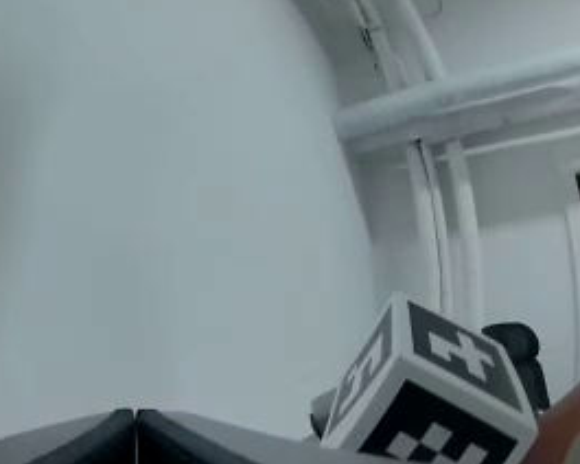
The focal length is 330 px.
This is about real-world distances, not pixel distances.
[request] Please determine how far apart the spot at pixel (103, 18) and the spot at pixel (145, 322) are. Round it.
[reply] I get 49cm.
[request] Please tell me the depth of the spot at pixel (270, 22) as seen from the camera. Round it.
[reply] Maybe 113cm.
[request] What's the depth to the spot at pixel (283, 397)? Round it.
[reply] Looks like 78cm.
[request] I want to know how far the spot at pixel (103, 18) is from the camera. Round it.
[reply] I'd say 42cm.
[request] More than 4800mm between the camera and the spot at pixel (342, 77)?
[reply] no
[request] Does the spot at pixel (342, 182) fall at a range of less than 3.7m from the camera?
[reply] yes
